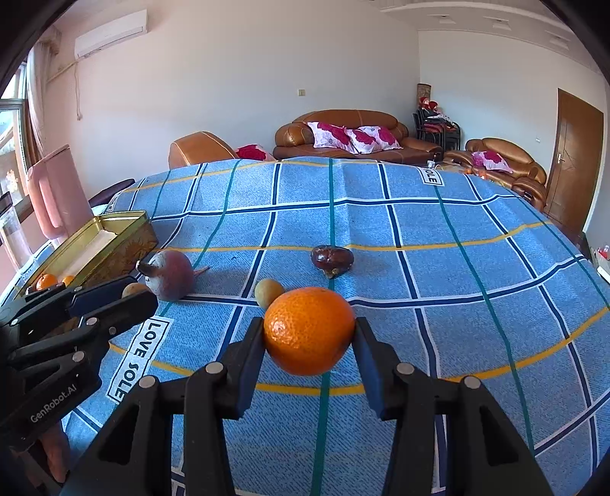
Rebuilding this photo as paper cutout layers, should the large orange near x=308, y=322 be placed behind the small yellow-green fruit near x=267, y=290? no
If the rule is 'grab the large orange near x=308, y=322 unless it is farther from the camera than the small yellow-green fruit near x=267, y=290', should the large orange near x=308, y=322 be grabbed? yes
